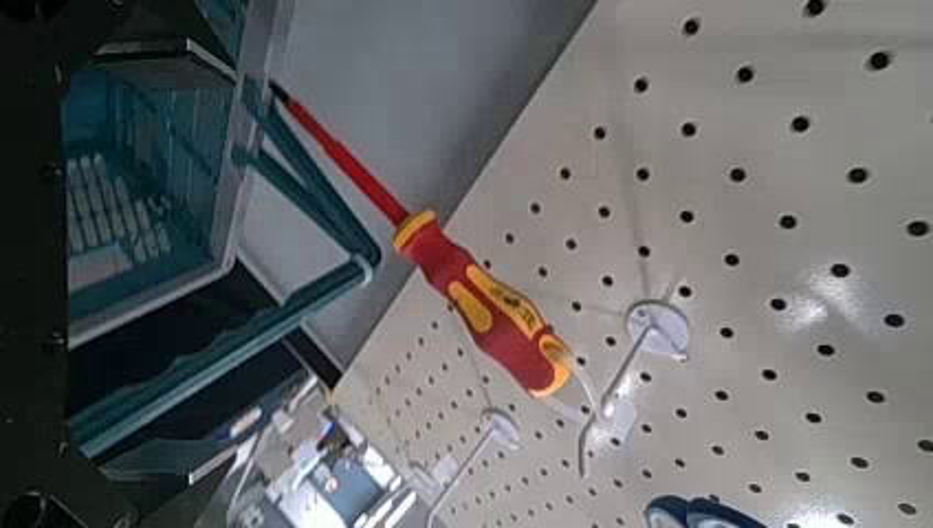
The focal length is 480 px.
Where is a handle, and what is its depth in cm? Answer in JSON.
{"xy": [509, 331], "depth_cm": 20.0}
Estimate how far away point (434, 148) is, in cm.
32.7
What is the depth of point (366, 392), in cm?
49.9
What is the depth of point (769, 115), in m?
0.19
